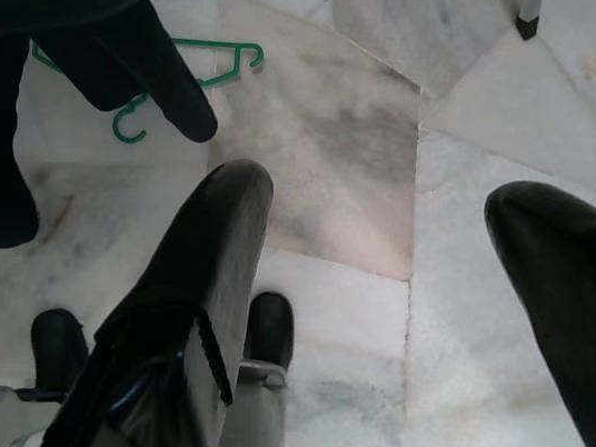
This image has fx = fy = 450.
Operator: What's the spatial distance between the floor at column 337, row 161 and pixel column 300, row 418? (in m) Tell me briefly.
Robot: Estimated: 0.368 m.
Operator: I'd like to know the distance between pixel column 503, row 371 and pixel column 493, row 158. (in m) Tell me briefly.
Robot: Best guess: 0.315 m.
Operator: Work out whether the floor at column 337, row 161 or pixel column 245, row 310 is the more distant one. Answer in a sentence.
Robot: The floor at column 337, row 161 is further.
